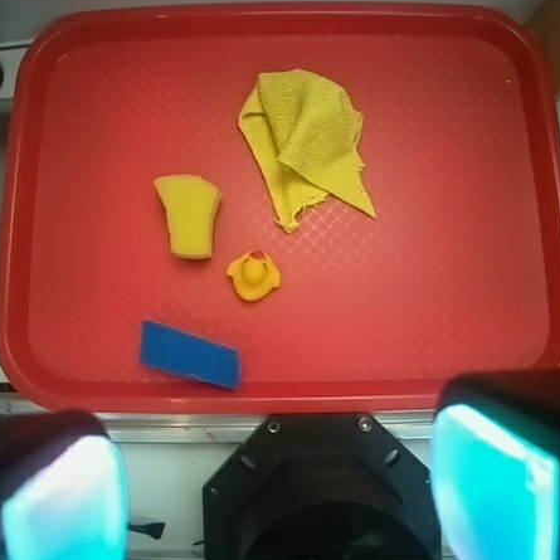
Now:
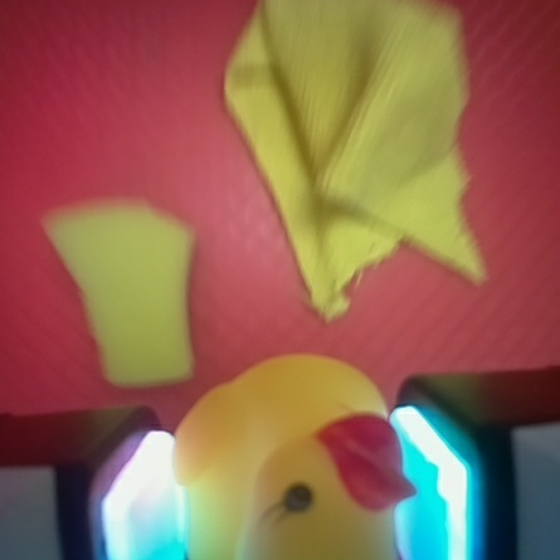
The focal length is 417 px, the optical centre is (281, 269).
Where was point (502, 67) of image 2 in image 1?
[386, 105]
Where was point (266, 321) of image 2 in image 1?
[257, 234]
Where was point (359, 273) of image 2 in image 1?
[303, 208]
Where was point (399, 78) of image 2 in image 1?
[310, 111]
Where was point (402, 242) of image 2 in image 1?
[329, 194]
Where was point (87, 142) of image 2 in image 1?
[172, 148]
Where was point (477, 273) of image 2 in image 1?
[372, 212]
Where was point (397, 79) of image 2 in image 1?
[309, 112]
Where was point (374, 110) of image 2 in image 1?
[300, 125]
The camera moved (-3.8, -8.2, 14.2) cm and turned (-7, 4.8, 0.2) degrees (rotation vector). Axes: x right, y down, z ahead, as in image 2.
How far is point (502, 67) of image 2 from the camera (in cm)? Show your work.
In image 1: (386, 105)
Lens distortion: too large to triangulate
Depth by eye ≈ 16.7 cm
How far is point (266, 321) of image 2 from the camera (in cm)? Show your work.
In image 1: (257, 234)
Lens distortion: small
Corrected for the turn = (257, 234) rotated by (7, -4.8, -0.2) degrees = (221, 181)
Parallax in y = 181 - 321 = -140 px
Pixels from centre = 181 - 269 = -88 px
Depth = (focal length × move down - pixels from centre × move ahead) / parallax = (417 × (-8.2) - (-88) × 14.2) / (-140) = (-3419.4 - (-1249.6)) / (-140) = -2169.8 / (-140) = 15.5 cm
